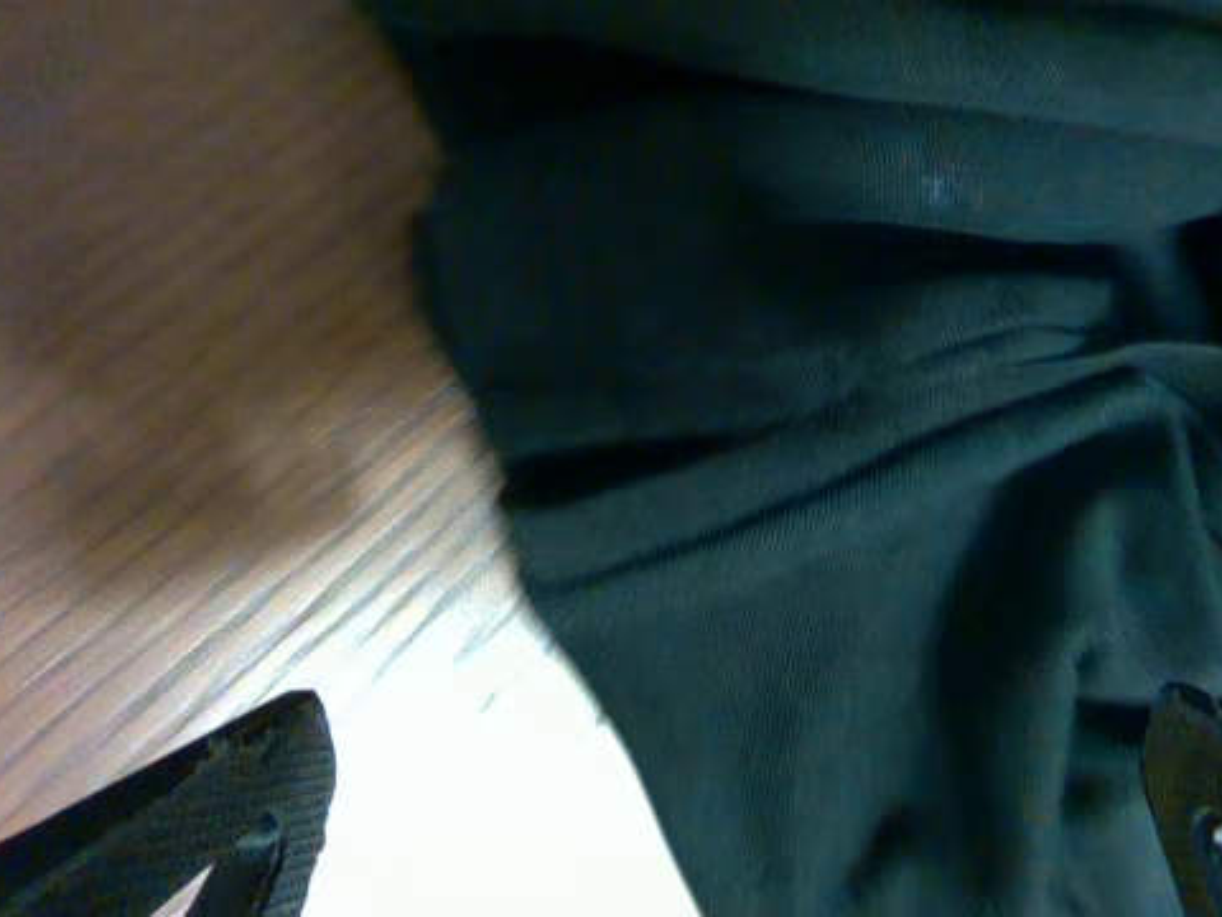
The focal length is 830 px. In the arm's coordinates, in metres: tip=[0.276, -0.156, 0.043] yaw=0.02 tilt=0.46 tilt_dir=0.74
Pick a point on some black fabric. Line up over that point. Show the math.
Black fabric: pixel (994, 436)
Where the gripper would land: (625, 614)
Gap right in the image ≈ 0.074 m
Gap up in the image ≈ 0.030 m
Image right, in the arm's axes = (cos(yaw), sin(yaw)) = (cos(0.02), sin(0.02)) = (1.000, 0.020)
Image up, in the arm's axes = (-sin(yaw), cos(yaw)) = (-0.020, 1.000)
Move = gap right * image right + gap up * image up = 0.074 * (1.000, 0.020) + 0.030 * (-0.020, 1.000) = (0.073, 0.031) m
Goal = tip + move = (0.276, -0.156) + (0.073, 0.031) = (0.349, -0.125) m
Length of the move = sqrt(0.073^2 + 0.031^2) = 0.079 m
Lined up already (within 0.02 m)? 0.079 >= 0.02, so no
